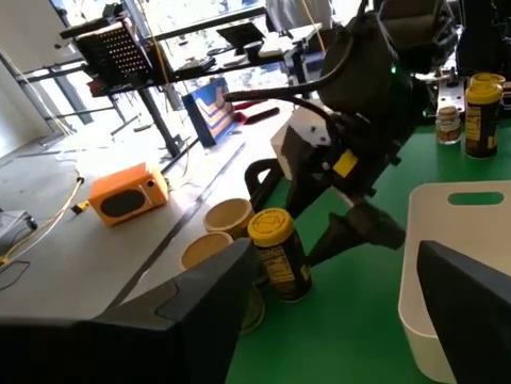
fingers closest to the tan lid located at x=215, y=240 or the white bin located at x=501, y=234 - The tan lid.
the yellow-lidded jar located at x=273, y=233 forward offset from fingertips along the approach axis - 23 centimetres.
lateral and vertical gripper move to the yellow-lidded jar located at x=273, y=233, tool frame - Left 4 centimetres / down 10 centimetres.
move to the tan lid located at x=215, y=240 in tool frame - Left 11 centimetres / down 11 centimetres / forward 23 centimetres.
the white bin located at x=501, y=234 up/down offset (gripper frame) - Down 12 centimetres.
